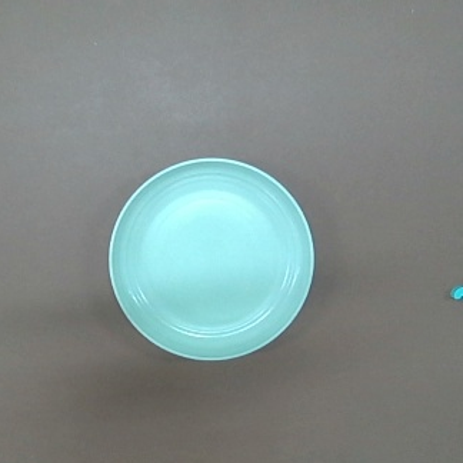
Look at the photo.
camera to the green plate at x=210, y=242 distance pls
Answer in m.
Close to 0.550 m.
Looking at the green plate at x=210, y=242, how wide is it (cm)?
Somewhere near 19.6 cm.
